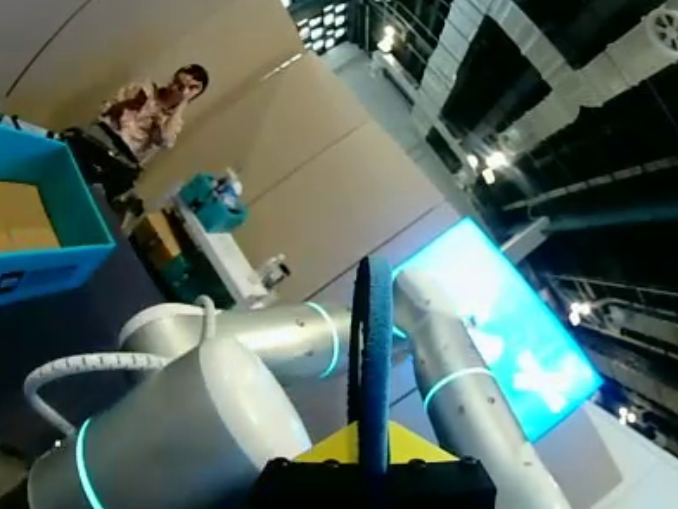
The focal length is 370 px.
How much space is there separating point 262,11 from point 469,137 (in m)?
4.70

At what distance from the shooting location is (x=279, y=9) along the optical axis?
7.071 ft

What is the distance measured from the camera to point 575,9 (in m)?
2.46

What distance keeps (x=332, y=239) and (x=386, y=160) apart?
624 mm

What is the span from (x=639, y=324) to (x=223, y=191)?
20.563ft

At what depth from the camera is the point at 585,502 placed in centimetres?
168.6

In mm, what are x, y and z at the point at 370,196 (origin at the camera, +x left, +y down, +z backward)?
(-197, -365, -2276)

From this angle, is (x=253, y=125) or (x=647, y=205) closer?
(x=253, y=125)

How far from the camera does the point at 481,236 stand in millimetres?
1638

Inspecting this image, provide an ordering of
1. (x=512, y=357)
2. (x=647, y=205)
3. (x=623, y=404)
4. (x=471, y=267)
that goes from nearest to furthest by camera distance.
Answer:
(x=512, y=357), (x=471, y=267), (x=647, y=205), (x=623, y=404)

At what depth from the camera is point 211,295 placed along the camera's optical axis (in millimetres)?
1891

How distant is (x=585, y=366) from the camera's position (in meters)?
1.24

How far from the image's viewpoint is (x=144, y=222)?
1742 millimetres

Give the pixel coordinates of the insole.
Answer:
[370, 360]

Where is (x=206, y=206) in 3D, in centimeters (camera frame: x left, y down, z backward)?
(68.9, -25.2, -180.7)

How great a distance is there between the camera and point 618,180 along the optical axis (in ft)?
11.46

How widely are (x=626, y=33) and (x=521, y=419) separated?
11.224 feet

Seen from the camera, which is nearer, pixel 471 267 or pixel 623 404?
pixel 471 267
